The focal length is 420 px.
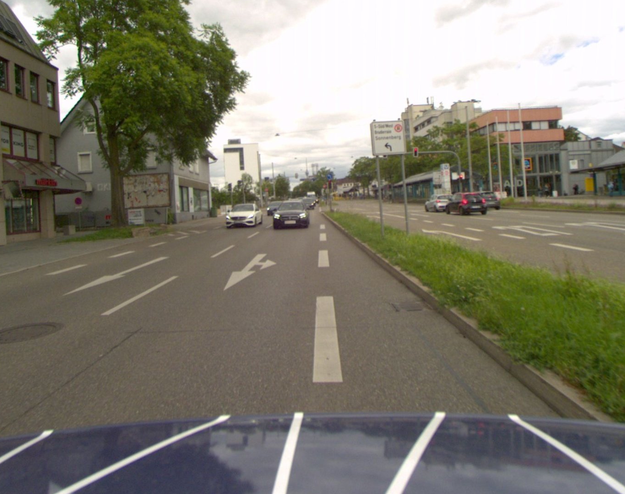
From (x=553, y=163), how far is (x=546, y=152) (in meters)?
2.51

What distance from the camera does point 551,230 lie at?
1432 cm

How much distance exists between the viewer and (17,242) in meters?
21.2

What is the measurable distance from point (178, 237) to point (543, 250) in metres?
16.0

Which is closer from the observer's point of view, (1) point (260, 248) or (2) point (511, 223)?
(1) point (260, 248)

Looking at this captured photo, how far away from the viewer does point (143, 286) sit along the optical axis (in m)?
8.67

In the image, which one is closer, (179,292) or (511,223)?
(179,292)

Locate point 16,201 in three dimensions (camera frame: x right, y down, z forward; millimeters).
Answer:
(-15662, -2435, 21410)

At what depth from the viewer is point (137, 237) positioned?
20480 millimetres

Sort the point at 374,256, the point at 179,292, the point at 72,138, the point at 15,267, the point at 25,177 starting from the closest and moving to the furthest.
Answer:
the point at 179,292, the point at 374,256, the point at 15,267, the point at 25,177, the point at 72,138

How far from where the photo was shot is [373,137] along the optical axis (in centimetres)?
1220

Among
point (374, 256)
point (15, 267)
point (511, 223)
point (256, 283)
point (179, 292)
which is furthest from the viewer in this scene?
point (511, 223)

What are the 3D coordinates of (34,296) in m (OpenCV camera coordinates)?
(-5.47, 0.95, 8.15)

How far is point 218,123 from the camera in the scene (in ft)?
74.3

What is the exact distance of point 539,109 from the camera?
74562 mm

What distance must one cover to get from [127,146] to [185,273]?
18905 millimetres

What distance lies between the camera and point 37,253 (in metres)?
15.9

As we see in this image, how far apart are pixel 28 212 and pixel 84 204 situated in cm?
987

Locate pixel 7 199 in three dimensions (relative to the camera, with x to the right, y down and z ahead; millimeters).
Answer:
(-14586, -2268, 19303)

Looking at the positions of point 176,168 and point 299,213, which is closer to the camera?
point 299,213

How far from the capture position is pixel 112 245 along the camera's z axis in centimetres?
1752

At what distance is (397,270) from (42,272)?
30.8ft

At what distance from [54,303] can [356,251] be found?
7167mm
